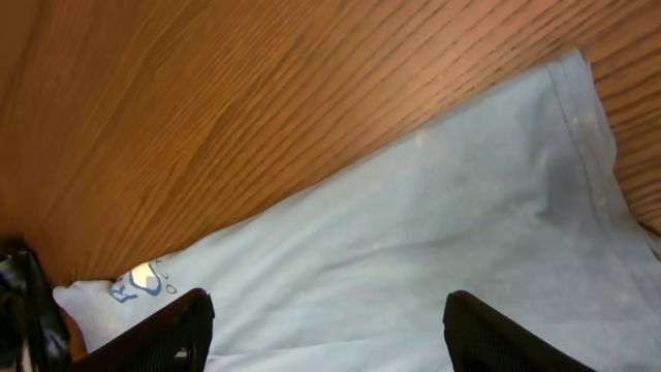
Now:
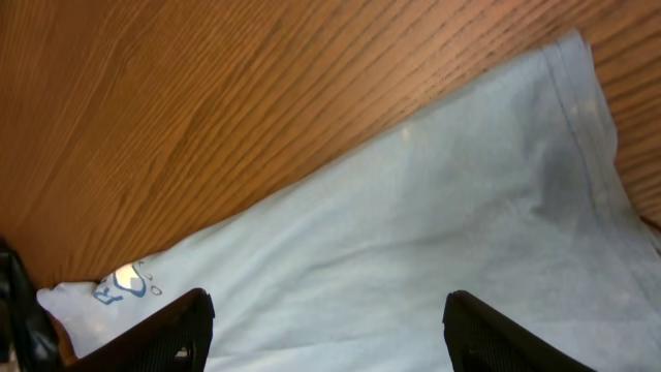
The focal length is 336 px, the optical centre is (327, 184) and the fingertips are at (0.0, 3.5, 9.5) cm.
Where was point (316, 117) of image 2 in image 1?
[334, 124]
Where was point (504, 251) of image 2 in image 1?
[509, 253]
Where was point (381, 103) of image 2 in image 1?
[396, 113]
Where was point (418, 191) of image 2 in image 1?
[429, 195]
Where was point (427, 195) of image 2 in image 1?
[437, 199]
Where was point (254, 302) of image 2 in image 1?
[267, 300]
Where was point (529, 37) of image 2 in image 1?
[534, 55]
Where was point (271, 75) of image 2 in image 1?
[292, 85]
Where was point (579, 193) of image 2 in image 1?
[580, 198]
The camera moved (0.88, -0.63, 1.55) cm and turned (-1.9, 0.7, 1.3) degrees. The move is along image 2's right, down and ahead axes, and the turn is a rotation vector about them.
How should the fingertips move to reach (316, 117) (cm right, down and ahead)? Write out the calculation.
In image 1: (334, 124)
Lens distortion: small
Without the rotation = (334, 124) rotated by (1.9, -0.7, -1.3) degrees = (328, 112)
Shift in x = 328 - 316 = 12 px
Pixels from centre = 328 - 327 = 1 px
Depth = (focal length * move right - pixels from centre * move ahead) / shift = (336 * 0.88 - 1 * 1.55) / 12 = (295.68 - 1.55) / 12 = 294.13 / 12 = 24.5 cm
Right of the camera = (x - centre x) * depth / focal length = (316 - 327) * 24.5 / 336 = -0.8 cm
Down from the camera = (y - centre y) * depth / focal length = (117 - 184) * 24.5 / 336 = -4.9 cm
Offset = (right, down, depth) - fingertips = (-0.8, -4.9, 24.5) - (0.0, 3.5, 9.5) = (-0.8, -8.4, 15.0) cm
If I closed now, would that point be between the fingertips? no
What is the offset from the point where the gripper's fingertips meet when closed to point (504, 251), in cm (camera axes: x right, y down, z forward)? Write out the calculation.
In image 1: (509, 253)
Lens distortion: small
Without the rotation = (509, 253) rotated by (1.9, -0.7, -1.3) degrees = (504, 237)
Shift in y = 237 - 251 = -14 px
Pixels from centre = 237 - 184 = 53 px
Depth = (focal length * move down - pixels from centre * move ahead) / shift = (336 * (-0.63) - 53 * 1.55) / (-14) = (-211.68 - 82.15) / (-14) = -293.83 / (-14) = 21.0 cm
Right of the camera = (x - centre x) * depth / focal length = (504 - 327) * 21.0 / 336 = 11.1 cm
Down from the camera = (y - centre y) * depth / focal length = (251 - 184) * 21.0 / 336 = 4.2 cm
Offset = (right, down, depth) - fingertips = (11.1, 4.2, 21.0) - (0.0, 3.5, 9.5) = (11.1, 0.7, 11.5) cm
If I closed now, would that point be between the fingertips? no
